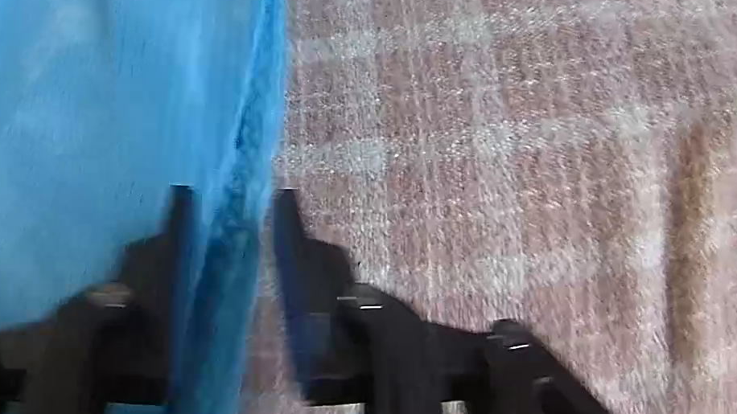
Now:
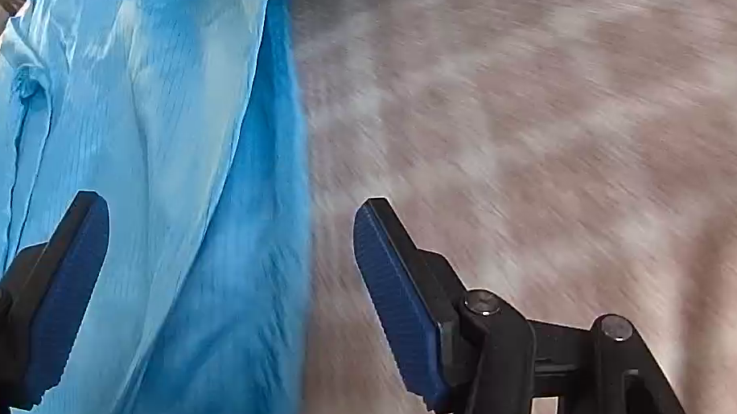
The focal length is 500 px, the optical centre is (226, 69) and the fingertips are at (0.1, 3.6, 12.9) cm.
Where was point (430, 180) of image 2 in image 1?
[416, 35]
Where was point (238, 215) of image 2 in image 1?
[200, 50]
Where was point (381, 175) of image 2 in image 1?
[362, 26]
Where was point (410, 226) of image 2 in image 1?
[391, 77]
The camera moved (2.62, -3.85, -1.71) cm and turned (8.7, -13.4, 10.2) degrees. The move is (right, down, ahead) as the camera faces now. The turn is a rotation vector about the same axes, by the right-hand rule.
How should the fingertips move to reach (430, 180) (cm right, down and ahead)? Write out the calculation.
Match in image 1: (416, 35)
Lens distortion: significant, but it mostly cancels in the depth
With the camera's turn undone = (416, 35) rotated by (-8.7, 13.4, -10.2) degrees = (561, 63)
Shift in x = 561 - 430 = 131 px
Pixels from centre = 561 - 226 = 335 px
Depth = (focal length * move right - pixels from centre * move ahead) / shift = (500 * 2.62 - 335 * (-1.71)) / 131 = (1310 - (-572.85)) / 131 = 1882.85 / 131 = 14.4 cm
Right of the camera ≈ 6.4 cm
Down from the camera ≈ 3.4 cm
Offset = (right, down, depth) - fingertips = (6.4, 3.4, 14.4) - (0.1, 3.6, 12.9) = (6.3, -0.2, 1.5) cm
If I closed now, would that point be between the fingertips? no
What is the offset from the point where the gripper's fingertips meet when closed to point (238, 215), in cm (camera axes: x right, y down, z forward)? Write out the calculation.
Match in image 1: (200, 50)
Lens distortion: small
With the camera's turn undone = (200, 50) rotated by (-8.7, 13.4, -10.2) degrees = (322, 121)
Shift in y = 121 - 215 = -94 px
Pixels from centre = 121 - 69 = 52 px
Depth = (focal length * move down - pixels from centre * move ahead) / shift = (500 * (-3.85) - 52 * (-1.71)) / (-94) = (-1925 - (-88.92)) / (-94) = -1836.08 / (-94) = 19.5 cm
Right of the camera = (x - centre x) * depth / focal length = (238 - 226) * 19.5 / 500 = 0.5 cm
Down from the camera = (y - centre y) * depth / focal length = (215 - 69) * 19.5 / 500 = 5.7 cm
Offset = (right, down, depth) - fingertips = (0.5, 5.7, 19.5) - (0.1, 3.6, 12.9) = (0.4, 2.1, 6.6) cm
If I closed now, would that point be between the fingertips? no
